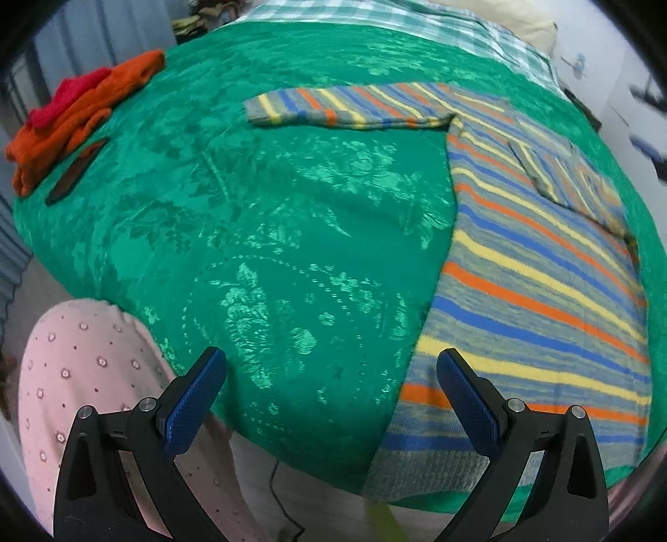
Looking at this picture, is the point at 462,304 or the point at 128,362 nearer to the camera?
the point at 128,362

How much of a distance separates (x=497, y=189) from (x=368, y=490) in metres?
0.254

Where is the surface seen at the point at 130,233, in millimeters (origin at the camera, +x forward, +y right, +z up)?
(162, -165, 36)

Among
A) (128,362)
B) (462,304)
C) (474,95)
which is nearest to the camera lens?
(128,362)

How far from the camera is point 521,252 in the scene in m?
0.161

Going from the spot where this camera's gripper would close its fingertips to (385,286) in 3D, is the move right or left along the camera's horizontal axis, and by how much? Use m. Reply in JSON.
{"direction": "right", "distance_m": 0.033}

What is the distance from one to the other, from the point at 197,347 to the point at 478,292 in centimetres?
17.8

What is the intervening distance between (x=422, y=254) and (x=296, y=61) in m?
0.435

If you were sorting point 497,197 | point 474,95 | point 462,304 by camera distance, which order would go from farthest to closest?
1. point 474,95
2. point 497,197
3. point 462,304

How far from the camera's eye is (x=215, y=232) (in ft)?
0.535

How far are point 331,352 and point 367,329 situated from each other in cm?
2.4

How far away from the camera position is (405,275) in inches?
6.10

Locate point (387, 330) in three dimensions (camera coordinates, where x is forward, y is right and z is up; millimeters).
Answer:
(139, 32, -30)

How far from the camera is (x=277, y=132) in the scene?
0.726 feet

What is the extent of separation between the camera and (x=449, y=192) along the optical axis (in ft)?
0.625

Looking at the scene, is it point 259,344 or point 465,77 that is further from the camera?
point 465,77

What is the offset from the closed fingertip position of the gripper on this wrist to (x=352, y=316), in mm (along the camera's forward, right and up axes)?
(12, 13, 13)

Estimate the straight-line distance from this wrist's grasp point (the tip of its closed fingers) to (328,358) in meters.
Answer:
0.009

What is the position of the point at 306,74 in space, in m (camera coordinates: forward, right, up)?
(0.304, -0.037, 0.313)

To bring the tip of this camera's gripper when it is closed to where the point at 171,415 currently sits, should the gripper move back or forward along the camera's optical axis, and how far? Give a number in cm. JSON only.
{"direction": "back", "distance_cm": 6.9}

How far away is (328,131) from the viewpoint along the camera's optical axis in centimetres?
22.3

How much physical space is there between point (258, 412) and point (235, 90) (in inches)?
15.54

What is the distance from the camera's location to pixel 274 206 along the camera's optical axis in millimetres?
176

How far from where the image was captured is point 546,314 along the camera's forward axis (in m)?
0.139

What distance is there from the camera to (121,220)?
0.556 feet

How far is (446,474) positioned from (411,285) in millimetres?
117
